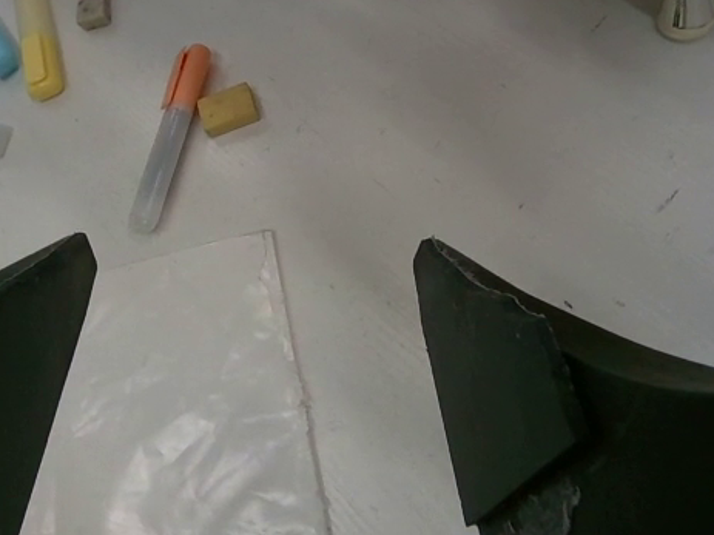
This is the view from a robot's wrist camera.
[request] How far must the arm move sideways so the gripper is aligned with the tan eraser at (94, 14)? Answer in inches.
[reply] 4.7 in to the left
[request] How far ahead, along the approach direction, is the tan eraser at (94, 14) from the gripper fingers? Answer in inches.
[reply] 10.5 in
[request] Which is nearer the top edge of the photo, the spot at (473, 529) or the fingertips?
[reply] the fingertips
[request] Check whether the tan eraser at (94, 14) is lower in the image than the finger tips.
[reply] no
